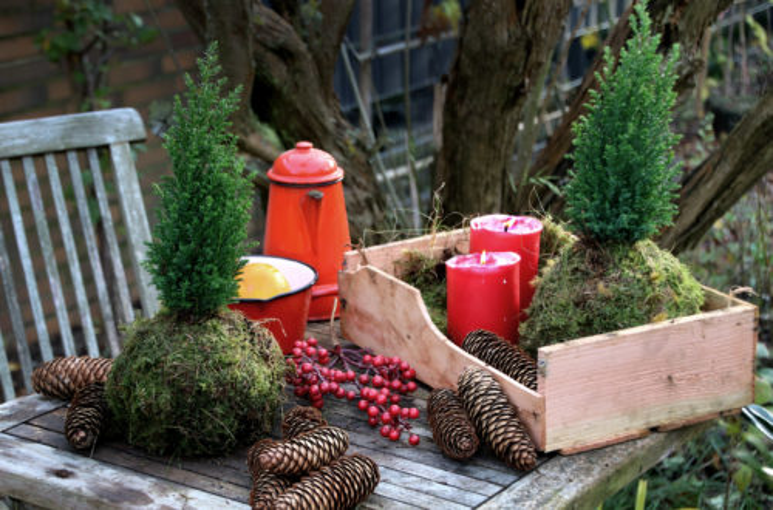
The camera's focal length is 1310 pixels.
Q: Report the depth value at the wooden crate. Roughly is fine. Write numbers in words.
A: One hundred thirty centimetres.
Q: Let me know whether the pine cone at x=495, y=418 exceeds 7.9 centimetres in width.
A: No.
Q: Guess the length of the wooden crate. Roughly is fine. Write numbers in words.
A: Forty-three centimetres.
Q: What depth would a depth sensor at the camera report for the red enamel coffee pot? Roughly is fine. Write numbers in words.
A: One hundred sixty-five centimetres.
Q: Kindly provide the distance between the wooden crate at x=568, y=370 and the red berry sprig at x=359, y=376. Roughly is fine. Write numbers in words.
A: Twenty-nine centimetres.
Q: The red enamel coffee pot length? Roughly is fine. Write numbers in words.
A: Twenty-two centimetres.
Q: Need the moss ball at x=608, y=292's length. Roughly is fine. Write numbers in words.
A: Seventeen centimetres.
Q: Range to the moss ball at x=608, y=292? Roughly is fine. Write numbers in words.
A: One hundred thirty-six centimetres.
